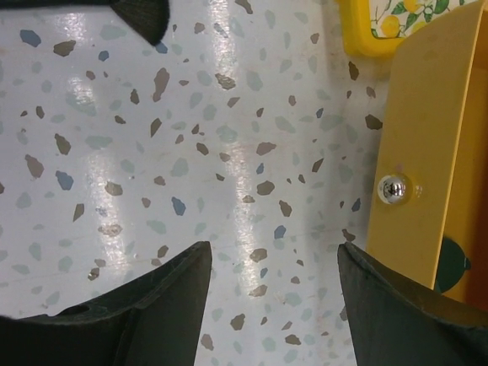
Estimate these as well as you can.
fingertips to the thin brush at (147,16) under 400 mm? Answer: Yes.
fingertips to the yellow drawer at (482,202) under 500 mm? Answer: Yes.
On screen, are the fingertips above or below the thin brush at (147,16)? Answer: Below.
